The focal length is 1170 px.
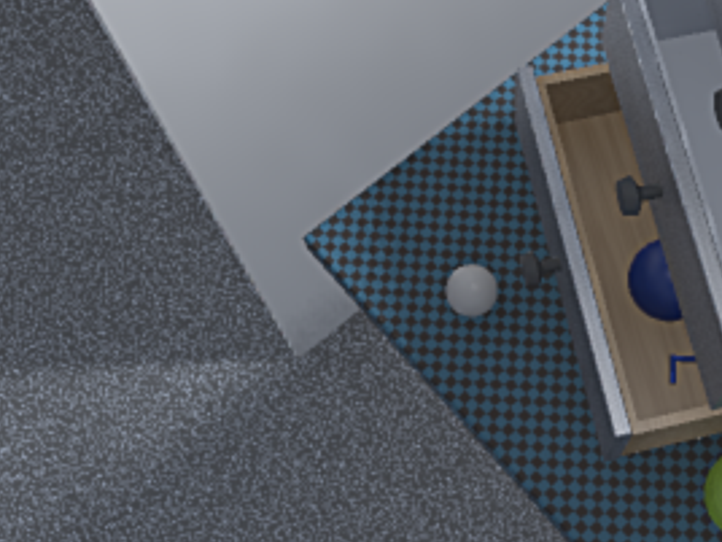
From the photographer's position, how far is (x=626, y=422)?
76.6 cm

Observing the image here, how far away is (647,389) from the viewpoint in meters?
0.859

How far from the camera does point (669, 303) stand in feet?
2.717

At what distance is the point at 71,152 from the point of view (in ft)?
6.800

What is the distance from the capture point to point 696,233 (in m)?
0.701

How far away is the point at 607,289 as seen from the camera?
2.918 ft

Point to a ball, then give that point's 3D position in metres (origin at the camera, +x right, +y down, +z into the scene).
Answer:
(472,289), at (0.085, 0.015, 0.874)
